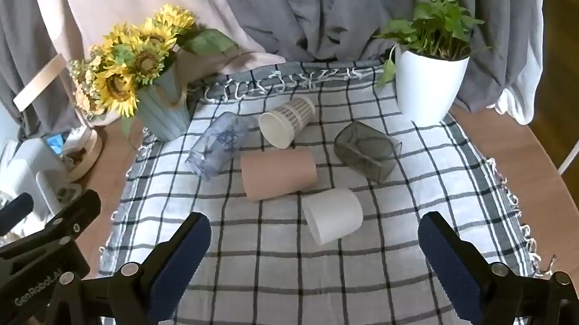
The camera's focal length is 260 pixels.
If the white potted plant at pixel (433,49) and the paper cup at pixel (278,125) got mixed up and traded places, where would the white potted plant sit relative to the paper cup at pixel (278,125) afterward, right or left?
left
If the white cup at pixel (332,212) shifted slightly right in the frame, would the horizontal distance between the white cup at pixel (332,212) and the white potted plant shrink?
yes
